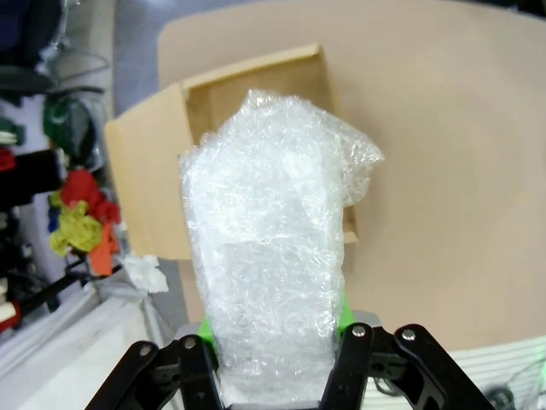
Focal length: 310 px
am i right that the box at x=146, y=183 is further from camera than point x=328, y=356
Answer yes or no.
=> yes
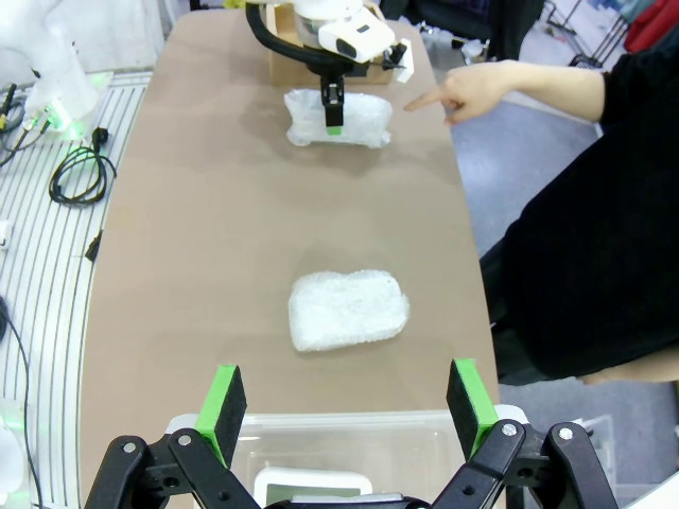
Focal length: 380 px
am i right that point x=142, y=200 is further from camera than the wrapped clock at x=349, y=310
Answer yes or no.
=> yes
